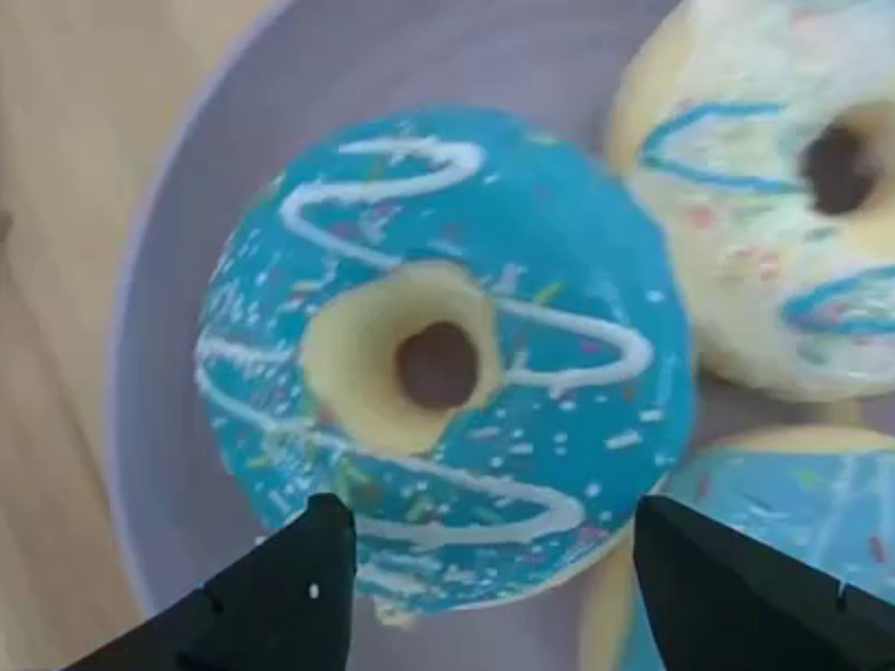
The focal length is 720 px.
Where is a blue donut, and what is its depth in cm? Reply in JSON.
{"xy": [493, 513], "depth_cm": 10.3}
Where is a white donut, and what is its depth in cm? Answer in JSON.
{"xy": [869, 289], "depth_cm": 11.1}
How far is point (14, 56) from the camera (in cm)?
14.8
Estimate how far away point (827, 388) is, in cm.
11.9
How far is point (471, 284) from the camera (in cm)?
10.4
